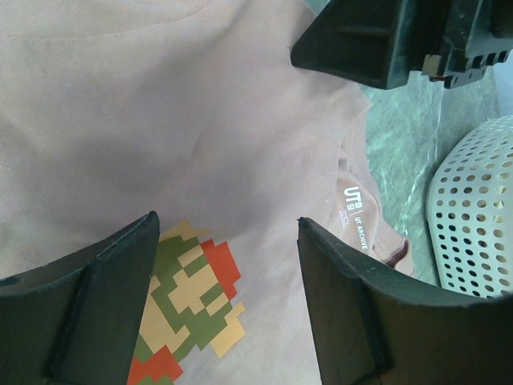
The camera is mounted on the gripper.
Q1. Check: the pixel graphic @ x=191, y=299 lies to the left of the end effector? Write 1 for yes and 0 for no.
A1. 1

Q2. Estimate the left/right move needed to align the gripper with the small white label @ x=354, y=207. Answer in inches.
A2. Right 3.7 in

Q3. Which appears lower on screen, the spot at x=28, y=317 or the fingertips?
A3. The spot at x=28, y=317

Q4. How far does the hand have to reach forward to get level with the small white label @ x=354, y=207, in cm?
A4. 7.1 cm

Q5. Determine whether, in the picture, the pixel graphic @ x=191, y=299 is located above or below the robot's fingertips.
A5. Below

